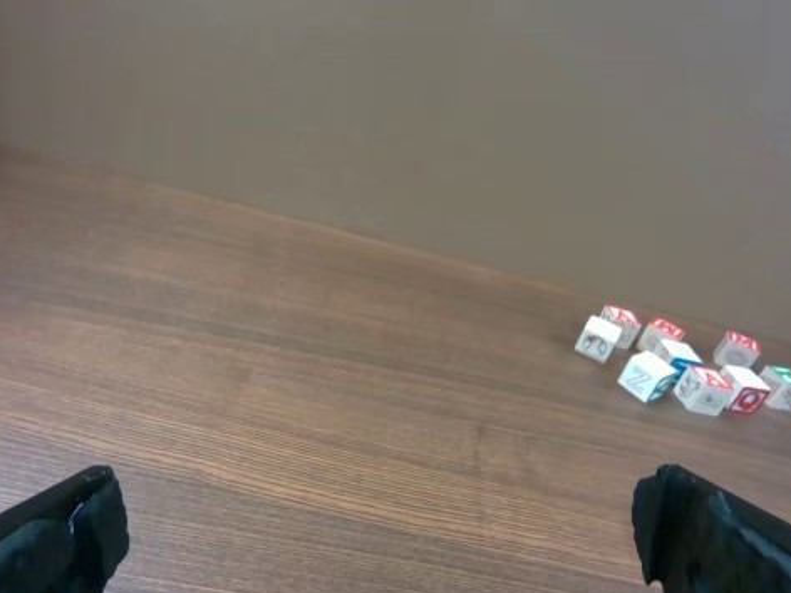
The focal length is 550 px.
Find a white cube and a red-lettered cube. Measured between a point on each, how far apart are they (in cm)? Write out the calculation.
White cube: pixel (646, 377), depth: about 46.4 cm
Red-lettered cube: pixel (749, 387), depth: about 48.2 cm
Offset across the image: about 10.3 cm
Depth offset = 48.2 - 46.4 = 1.8 cm
Distance = sqrt(offset across the image^2 + depth offset^2) = sqrt(10.3^2 + 1.8^2) = 10.5 cm
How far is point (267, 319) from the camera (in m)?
0.440
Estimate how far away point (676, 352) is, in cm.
50.5
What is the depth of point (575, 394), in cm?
45.4
